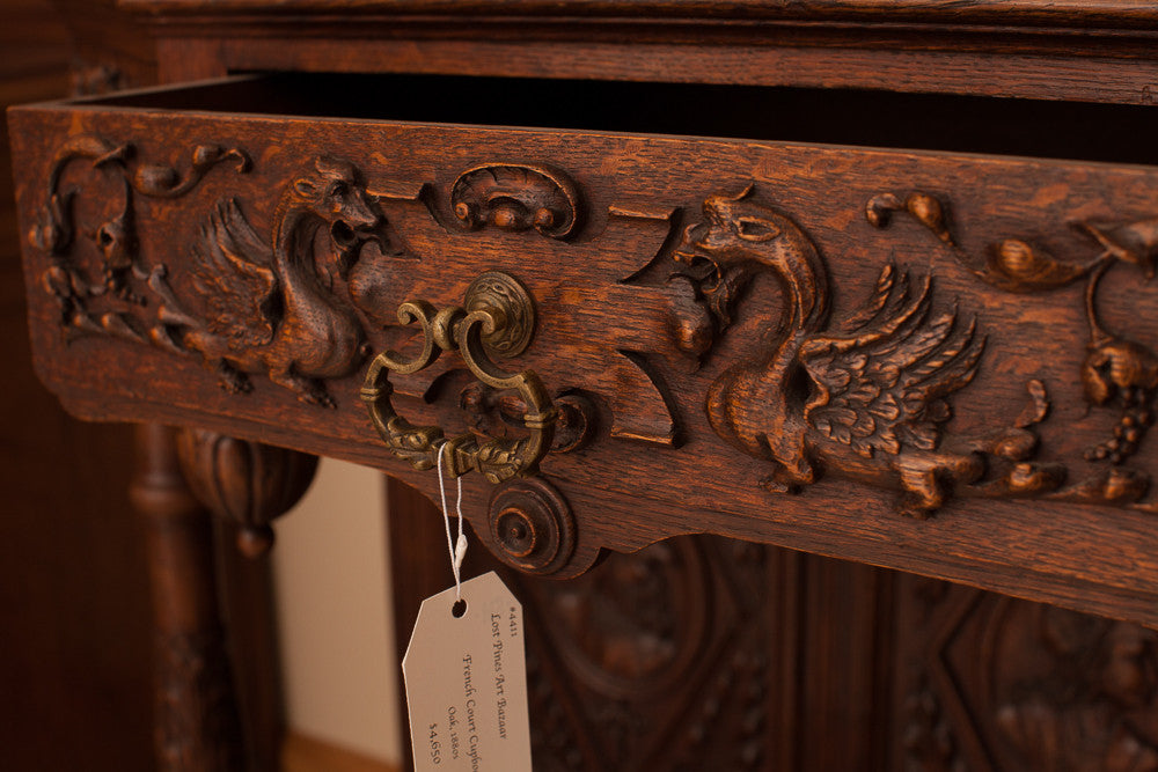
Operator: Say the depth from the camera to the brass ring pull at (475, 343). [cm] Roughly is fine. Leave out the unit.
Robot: 88
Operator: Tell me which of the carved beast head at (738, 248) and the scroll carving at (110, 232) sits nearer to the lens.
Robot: carved beast head
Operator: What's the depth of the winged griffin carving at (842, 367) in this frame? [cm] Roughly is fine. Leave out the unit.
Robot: 81
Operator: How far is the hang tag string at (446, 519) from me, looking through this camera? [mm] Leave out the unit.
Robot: 950
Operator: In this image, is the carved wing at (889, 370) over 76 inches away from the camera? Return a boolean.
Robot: False
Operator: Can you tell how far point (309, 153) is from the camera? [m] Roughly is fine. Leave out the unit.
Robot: 0.92
